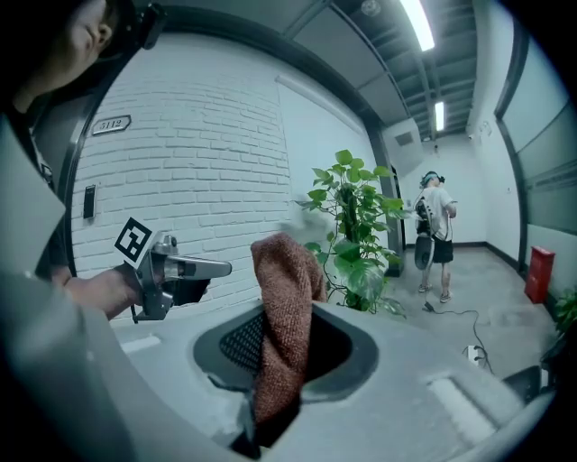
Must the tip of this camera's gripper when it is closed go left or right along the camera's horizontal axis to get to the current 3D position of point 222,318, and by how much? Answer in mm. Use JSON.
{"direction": "left", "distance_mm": 31}

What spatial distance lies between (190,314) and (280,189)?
3.039ft

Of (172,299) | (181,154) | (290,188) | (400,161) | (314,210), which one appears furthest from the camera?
(400,161)

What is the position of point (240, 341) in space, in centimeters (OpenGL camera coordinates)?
(-2.8, -6.0, -6.1)

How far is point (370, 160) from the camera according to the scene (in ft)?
6.72

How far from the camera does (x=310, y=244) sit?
30.54 inches

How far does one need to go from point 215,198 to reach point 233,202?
0.330 feet

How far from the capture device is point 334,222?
4.113 feet

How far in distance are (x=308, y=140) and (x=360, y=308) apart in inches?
55.11

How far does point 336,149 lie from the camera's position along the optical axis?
4.547 feet

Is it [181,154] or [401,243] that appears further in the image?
[401,243]

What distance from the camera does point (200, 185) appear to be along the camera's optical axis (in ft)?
2.02

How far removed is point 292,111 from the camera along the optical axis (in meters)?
1.03

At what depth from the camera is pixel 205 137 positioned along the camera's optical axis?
2.026ft

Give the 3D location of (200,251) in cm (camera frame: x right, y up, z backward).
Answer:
(-45.1, -9.7, -60.8)

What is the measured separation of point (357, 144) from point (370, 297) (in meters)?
2.24

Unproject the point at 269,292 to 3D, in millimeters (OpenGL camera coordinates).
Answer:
(-13, -38, -80)

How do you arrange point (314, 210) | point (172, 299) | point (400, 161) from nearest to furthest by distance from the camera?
point (172, 299) < point (314, 210) < point (400, 161)

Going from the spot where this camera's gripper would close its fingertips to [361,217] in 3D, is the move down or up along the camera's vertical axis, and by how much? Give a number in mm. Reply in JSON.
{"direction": "up", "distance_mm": 130}

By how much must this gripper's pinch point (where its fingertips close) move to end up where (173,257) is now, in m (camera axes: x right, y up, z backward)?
(-0.168, 0.015, -0.059)

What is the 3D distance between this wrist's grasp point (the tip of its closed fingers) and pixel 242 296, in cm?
74.3

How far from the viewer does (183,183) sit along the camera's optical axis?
0.56 meters

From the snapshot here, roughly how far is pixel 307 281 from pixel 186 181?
784 mm

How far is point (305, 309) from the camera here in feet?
0.24

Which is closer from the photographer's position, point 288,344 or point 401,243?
point 288,344

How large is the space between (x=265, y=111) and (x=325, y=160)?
0.70 metres
